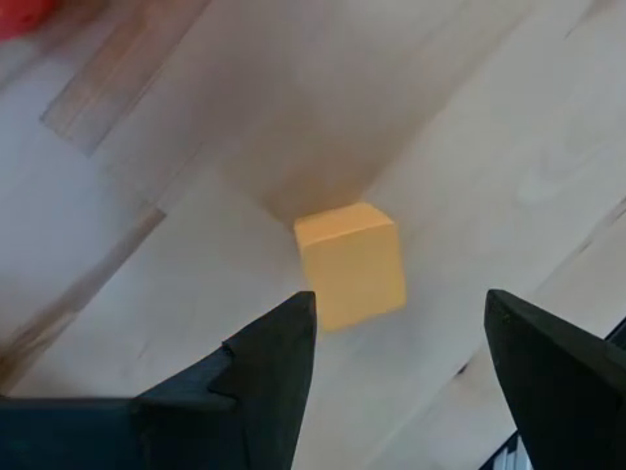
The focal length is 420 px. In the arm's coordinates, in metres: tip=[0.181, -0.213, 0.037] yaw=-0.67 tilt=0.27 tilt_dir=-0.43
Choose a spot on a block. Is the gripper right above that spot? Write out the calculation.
Block: pixel (346, 236)
Where the gripper would land: (386, 286)
Gap right in the image ≈ -0.012 m
Gap up in the image ≈ 0.016 m
Image right, in the arm's axes = (cos(yaw), sin(yaw)) = (cos(-0.67), sin(-0.67)) = (0.784, -0.621)
Image up, in the arm's axes = (-sin(yaw), cos(yaw)) = (0.621, 0.784)
Move = gap right * image right + gap up * image up = -0.012 * (0.784, -0.621) + 0.016 * (0.621, 0.784) = (0.001, 0.020) m
Target = tip + move = (0.181, -0.213) + (0.001, 0.020) = (0.182, -0.193) m
Distance to move = sqrt(0.001^2 + 0.020^2) = 0.02002 m
Lined up (within 0.02 m)? 0.02002 >= 0.02, so no
